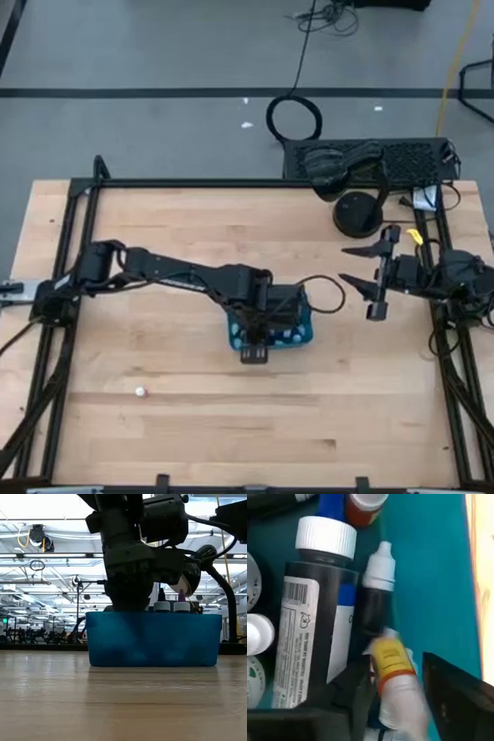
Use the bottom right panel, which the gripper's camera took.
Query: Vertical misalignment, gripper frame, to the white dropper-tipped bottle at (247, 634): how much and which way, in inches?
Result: 0.8 in up
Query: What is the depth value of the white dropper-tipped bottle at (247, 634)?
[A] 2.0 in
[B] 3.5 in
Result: [B] 3.5 in
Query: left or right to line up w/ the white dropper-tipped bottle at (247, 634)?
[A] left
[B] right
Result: [A] left
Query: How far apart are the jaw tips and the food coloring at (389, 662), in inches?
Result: 0.6 in
